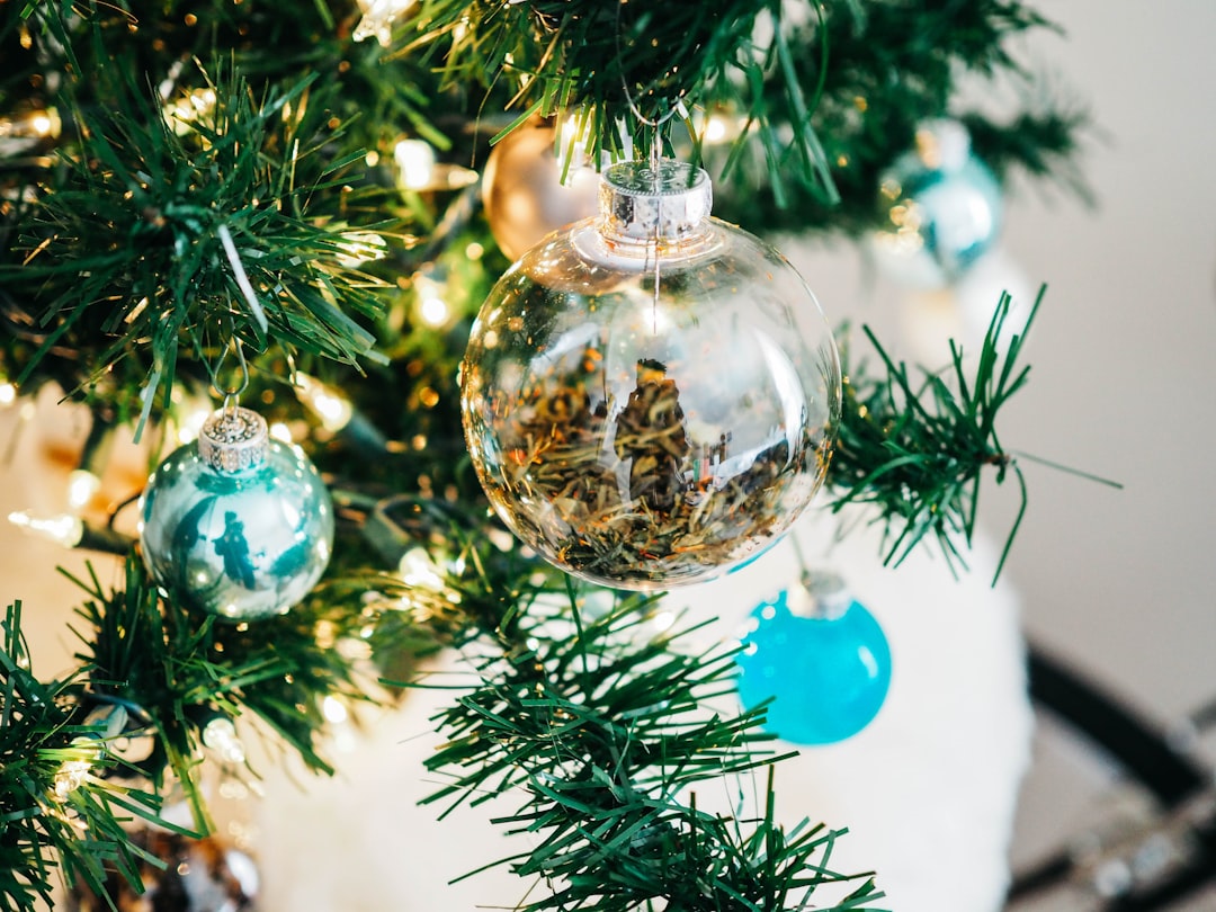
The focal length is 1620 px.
**Question:** how long is the silver ornament cap near (654,199)
Give it in centimetres. Just the number.
**Answer:** 2

**Question:** What's nearer the camera in this picture, the silver ornament cap near (654,199) or the teal glass ornament near (238,520)?
**Answer:** silver ornament cap

**Question:** Check whether the teal glass ornament near (238,520) measures more than 2 cm from side to side.
**Answer:** Yes.

**Question:** With the gripper opened to 6.4 cm, will the gold ornament near (533,190) fit between the fingers?
**Answer:** Yes.

**Question:** Am I right that the clear glass ball ornament near (651,386) is wider than 5 cm?
**Answer:** Yes.

**Question:** please estimate depth for the gold ornament near (533,190)
Give it in centimetres. Just the number.
**Answer:** 42

**Question:** Along the viewing direction, how far away is the clear glass ball ornament near (651,386) (centimetres)? Just the number.
**Answer:** 32

